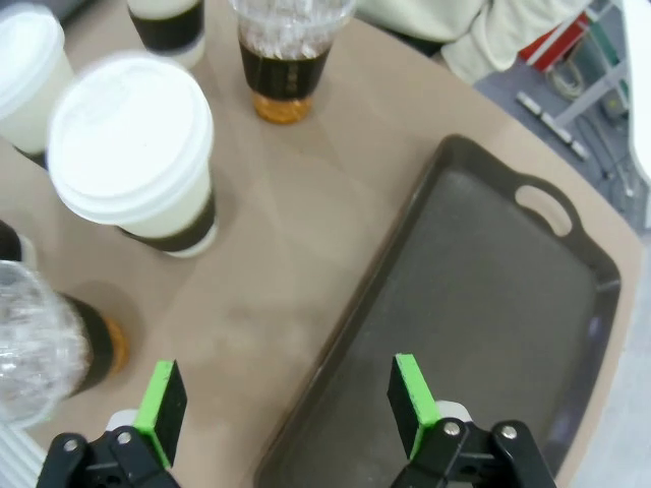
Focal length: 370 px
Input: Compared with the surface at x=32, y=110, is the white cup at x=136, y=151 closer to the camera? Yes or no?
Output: Yes.
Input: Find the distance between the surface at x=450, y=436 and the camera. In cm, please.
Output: 8.4
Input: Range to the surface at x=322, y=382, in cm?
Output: 28.6
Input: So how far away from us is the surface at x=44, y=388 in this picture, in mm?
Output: 132
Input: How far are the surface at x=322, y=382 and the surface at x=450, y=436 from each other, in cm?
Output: 21.3
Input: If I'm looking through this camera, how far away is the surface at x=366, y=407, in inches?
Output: 11.8
